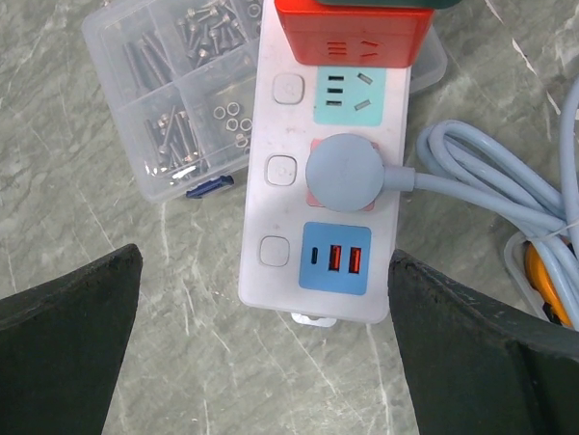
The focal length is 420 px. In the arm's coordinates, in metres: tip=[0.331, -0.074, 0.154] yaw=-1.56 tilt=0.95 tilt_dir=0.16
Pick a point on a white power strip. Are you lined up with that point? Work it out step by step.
White power strip: pixel (286, 131)
Where the gripper would land if lowered vertically: (295, 246)
Offset right in the image ≈ -0.005 m
Offset up in the image ≈ 0.059 m
Image right, in the arm's axes = (cos(yaw), sin(yaw)) = (cos(-1.56), sin(-1.56)) = (0.011, -1.000)
Image up, in the arm's axes = (-sin(yaw), cos(yaw)) = (1.000, 0.011)
Move = offset right × image right + offset up × image up = -0.005 × (0.011, -1.000) + 0.059 × (1.000, 0.011) = (0.059, 0.006) m
Target = tip + move = (0.331, -0.074) + (0.059, 0.006) = (0.390, -0.068) m
Distance to move = √(0.059² + 0.006²) = 0.059 m
Lined up (within 0.02 m)? 0.059 ≥ 0.02, so no
